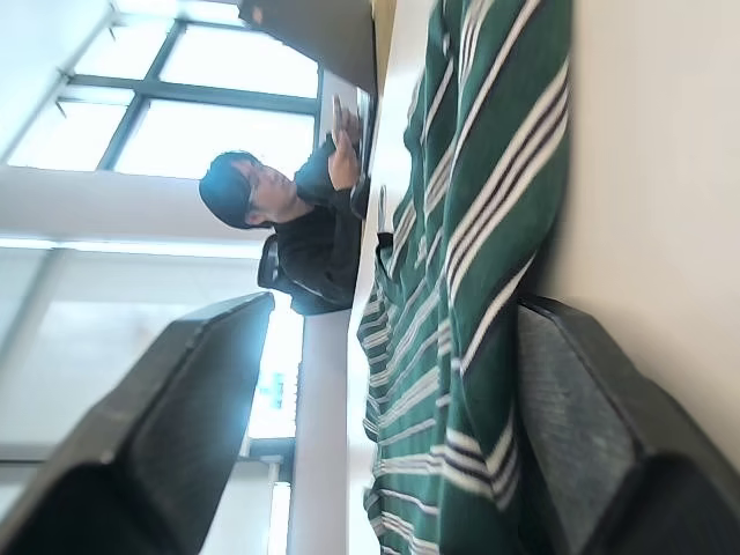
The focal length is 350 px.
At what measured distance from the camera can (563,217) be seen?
81mm

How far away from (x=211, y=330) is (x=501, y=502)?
7.1 centimetres

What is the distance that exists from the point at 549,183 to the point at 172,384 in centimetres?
8.7

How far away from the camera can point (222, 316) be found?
2.92 inches

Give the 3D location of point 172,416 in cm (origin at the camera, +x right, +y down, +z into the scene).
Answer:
(-3.5, 2.1, 6.1)

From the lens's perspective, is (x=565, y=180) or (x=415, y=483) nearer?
(x=565, y=180)

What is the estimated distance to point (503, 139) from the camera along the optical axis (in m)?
0.084

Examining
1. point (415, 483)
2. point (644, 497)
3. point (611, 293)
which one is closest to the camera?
point (644, 497)

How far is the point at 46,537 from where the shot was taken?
45 mm

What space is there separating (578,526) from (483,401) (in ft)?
0.088

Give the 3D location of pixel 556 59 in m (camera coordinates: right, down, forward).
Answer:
(0.041, -0.053, 0.079)

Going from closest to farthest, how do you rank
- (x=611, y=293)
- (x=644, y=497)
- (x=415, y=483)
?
(x=644, y=497) < (x=611, y=293) < (x=415, y=483)

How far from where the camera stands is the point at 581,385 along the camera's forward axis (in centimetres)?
6.1

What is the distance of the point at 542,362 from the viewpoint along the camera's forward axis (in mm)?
71

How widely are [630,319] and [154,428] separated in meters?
0.088

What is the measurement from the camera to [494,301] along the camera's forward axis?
80 millimetres

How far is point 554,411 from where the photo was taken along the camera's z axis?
0.068m

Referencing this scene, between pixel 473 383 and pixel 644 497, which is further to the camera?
pixel 473 383

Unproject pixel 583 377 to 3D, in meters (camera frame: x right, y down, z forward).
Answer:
(0.036, 0.014, 0.060)

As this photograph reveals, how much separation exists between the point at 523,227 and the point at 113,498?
0.303ft

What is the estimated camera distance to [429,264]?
151 millimetres

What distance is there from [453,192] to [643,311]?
5.0 cm

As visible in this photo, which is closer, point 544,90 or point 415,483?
point 544,90
